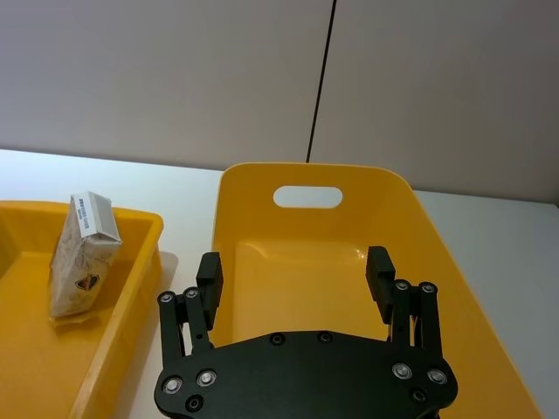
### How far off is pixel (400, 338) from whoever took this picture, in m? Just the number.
0.130

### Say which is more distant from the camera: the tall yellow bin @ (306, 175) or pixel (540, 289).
pixel (540, 289)

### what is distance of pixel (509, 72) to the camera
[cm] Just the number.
43.9

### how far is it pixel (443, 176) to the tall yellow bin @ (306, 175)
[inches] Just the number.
11.7

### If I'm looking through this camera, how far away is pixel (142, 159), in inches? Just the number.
21.8

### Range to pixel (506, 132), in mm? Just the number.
498

